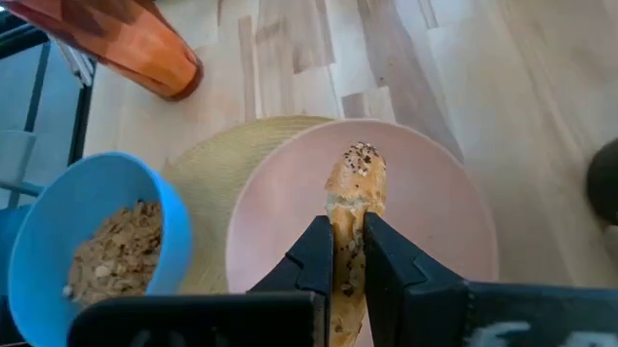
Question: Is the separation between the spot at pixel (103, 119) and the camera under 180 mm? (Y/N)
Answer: N.

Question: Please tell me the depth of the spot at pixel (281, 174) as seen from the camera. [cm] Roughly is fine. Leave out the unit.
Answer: 26

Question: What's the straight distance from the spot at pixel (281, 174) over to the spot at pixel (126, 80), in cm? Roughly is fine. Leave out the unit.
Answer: 27

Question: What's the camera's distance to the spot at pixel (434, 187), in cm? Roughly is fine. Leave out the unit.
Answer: 23

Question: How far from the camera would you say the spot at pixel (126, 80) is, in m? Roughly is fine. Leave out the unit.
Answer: 0.40

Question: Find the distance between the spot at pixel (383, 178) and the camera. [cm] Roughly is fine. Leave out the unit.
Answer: 12

